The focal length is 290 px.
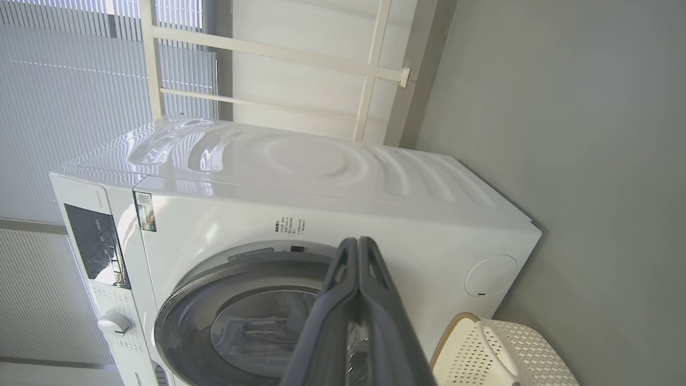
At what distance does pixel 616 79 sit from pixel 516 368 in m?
0.44

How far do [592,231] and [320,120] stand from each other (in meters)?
0.95

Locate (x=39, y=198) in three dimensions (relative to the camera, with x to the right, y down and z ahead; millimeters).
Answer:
(-1388, 24, 1276)

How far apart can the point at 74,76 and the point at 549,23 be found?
1521 millimetres

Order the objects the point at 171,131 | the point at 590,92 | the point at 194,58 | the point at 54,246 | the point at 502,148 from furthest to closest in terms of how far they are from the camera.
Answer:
the point at 54,246, the point at 194,58, the point at 502,148, the point at 171,131, the point at 590,92

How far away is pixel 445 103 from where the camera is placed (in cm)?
94.4

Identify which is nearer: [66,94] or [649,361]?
[649,361]

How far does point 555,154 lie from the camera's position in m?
0.51

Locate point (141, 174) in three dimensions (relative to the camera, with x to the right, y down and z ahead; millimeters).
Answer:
(-287, -27, 409)

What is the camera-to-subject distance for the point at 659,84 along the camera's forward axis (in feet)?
1.14

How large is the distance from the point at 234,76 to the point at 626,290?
1189 millimetres

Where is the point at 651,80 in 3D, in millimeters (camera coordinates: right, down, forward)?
(410, -151, 360)

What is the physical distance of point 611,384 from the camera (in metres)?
0.37

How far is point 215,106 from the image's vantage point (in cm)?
111.5

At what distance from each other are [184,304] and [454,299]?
446 mm

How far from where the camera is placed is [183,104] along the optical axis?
43.48 inches

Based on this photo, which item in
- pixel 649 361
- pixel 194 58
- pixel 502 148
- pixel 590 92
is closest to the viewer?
pixel 649 361

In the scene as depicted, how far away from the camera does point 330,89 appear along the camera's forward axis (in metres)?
1.11

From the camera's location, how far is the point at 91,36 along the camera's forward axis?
1.02 meters

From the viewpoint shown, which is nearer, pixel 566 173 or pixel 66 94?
pixel 566 173

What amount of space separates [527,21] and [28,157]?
1.85m

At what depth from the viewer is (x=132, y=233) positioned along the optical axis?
15.82 inches

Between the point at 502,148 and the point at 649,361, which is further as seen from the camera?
the point at 502,148
